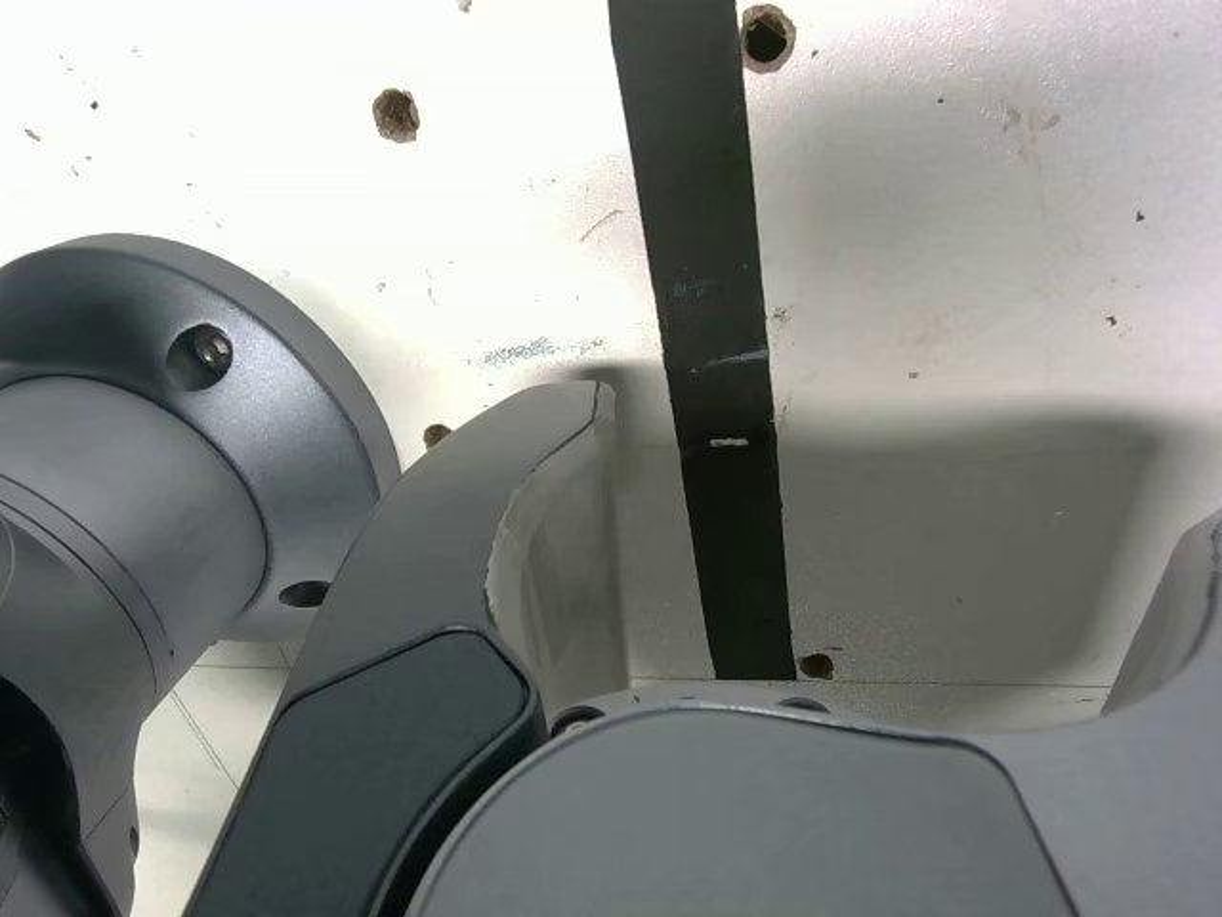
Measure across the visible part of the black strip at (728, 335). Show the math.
True size: about 1.9 cm
Endpoints: (662, 344), (765, 331)
Apparent size = sqrt((765 - 662)^2 + (344 - 331)^2) = 104 px
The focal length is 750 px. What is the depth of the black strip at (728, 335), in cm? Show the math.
Distance from the camera = focal length * true size / apparent size = 750 * 1.9 / 104 = 13.7 cm
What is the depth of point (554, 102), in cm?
12.5
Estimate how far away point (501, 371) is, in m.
0.15
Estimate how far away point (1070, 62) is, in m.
0.11
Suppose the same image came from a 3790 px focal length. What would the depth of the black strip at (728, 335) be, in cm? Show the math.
Distance from the camera = focal length * true size / apparent size = 3790 * 1.9 / 104 = 69.2 cm
